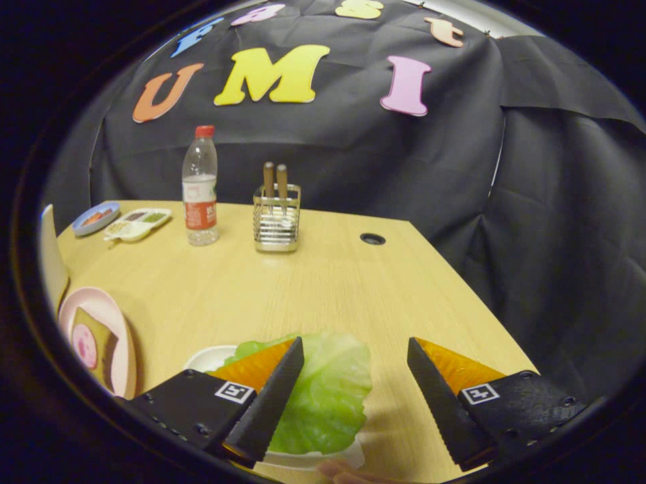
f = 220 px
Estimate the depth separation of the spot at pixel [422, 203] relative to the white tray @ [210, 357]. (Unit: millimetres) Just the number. 538
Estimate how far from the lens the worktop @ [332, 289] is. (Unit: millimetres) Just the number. 308
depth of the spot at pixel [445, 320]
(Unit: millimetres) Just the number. 255
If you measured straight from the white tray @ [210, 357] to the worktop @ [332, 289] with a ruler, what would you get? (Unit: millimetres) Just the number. 202
